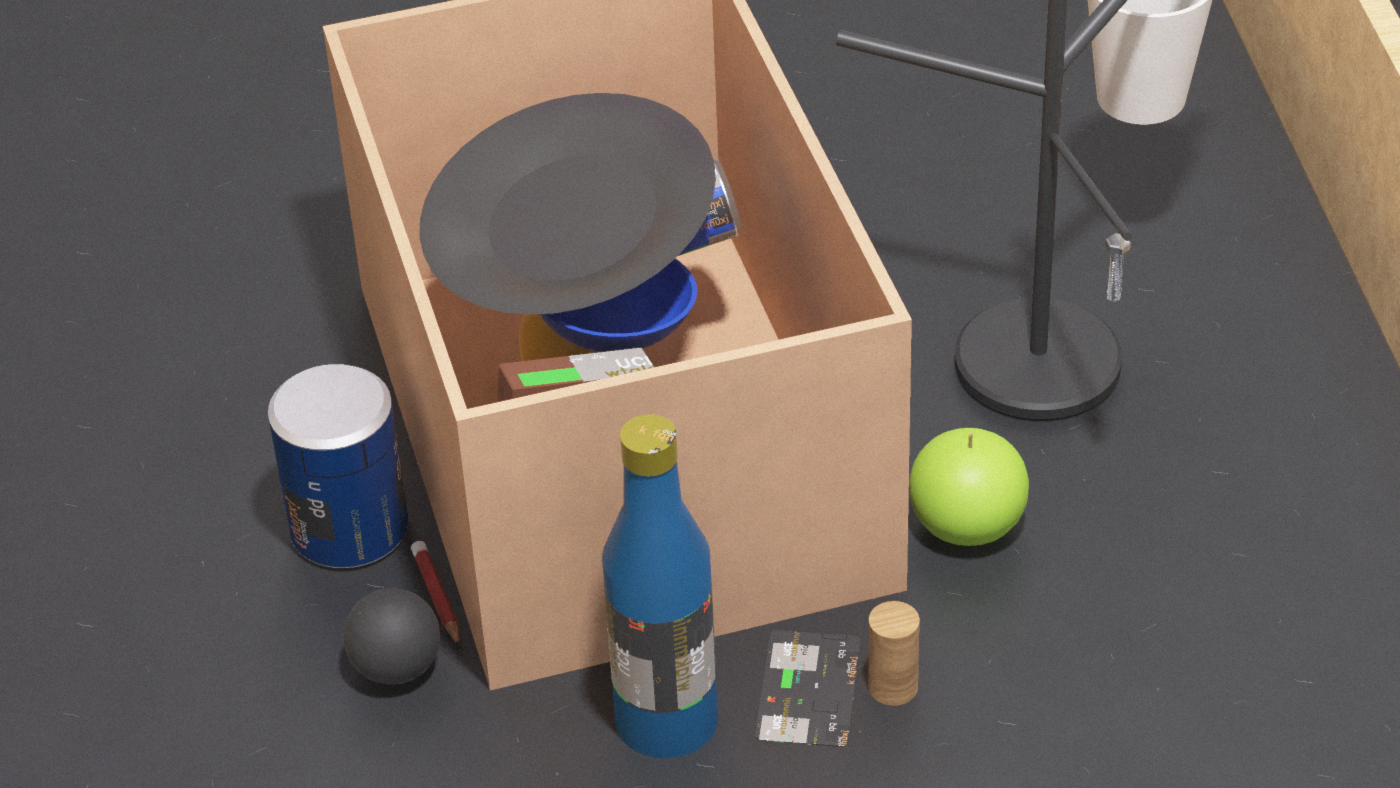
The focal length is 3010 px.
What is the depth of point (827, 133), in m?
2.156
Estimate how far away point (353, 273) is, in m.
2.062
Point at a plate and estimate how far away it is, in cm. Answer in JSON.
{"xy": [567, 203], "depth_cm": 187.0}
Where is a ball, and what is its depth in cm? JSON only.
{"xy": [391, 636], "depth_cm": 174.8}
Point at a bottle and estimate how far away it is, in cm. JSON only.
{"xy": [659, 602], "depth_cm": 164.8}
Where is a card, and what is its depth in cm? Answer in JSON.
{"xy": [808, 688], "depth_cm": 177.2}
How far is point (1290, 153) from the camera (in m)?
2.121
